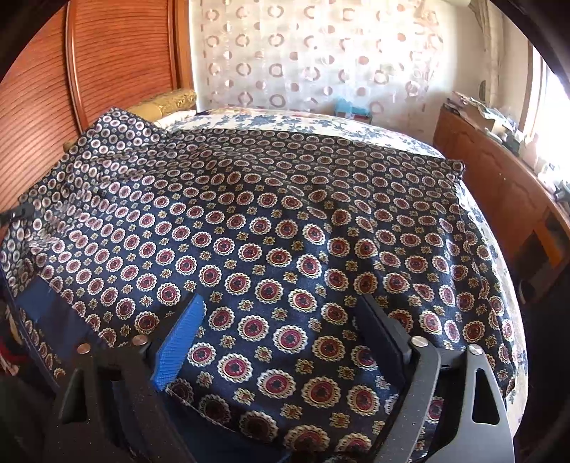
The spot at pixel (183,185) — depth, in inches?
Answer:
about 7.5 in
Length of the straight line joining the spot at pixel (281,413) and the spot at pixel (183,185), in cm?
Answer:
about 19.4 cm
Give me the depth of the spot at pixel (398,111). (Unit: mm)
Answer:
about 1514 mm
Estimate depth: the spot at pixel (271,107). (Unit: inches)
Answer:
about 72.2 in
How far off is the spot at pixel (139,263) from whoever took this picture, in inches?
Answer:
about 5.1 in
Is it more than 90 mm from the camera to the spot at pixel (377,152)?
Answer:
yes
